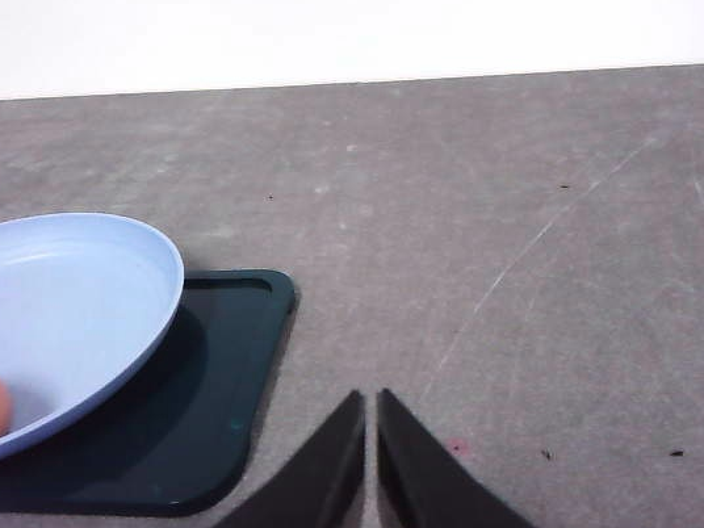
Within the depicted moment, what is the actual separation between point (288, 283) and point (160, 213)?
0.161 meters

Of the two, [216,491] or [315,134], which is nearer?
[216,491]

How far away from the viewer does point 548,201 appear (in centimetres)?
42.7

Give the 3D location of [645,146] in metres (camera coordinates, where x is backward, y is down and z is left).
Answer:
(-0.489, -0.098, -0.243)

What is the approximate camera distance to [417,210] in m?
0.432

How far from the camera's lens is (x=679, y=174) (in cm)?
44.5

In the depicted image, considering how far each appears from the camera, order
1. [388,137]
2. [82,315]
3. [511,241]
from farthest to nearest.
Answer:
[388,137], [511,241], [82,315]

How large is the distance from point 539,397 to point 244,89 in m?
0.553

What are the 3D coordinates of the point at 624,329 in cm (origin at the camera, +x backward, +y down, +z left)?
(-30.8, 3.4, -14.2)

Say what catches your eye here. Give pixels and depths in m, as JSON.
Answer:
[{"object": "black tray", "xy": [201, 399], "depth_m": 0.288}]

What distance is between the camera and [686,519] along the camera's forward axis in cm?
21.9

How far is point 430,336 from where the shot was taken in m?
0.317

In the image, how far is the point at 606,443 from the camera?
25.0 centimetres

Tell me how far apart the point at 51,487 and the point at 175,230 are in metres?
0.220

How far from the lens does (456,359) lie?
0.300 m

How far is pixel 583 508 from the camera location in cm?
22.7

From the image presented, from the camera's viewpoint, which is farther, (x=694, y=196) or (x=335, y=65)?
(x=335, y=65)

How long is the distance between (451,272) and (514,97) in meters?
0.325
